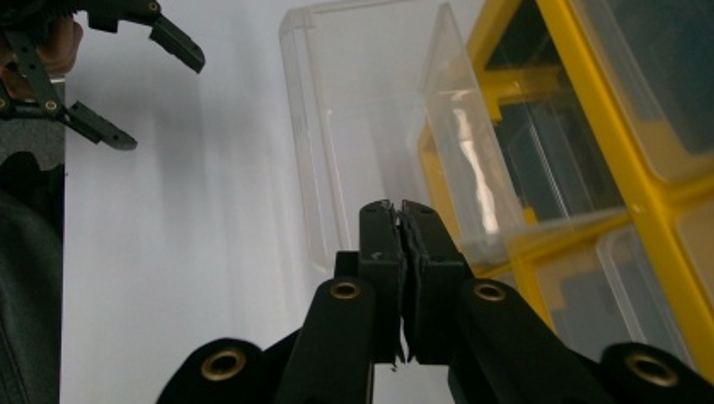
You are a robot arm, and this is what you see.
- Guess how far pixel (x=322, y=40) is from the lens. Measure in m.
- Around 0.179 m.
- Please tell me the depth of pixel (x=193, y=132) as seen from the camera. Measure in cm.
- That's 36.6 cm.
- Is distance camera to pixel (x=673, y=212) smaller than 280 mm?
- Yes.
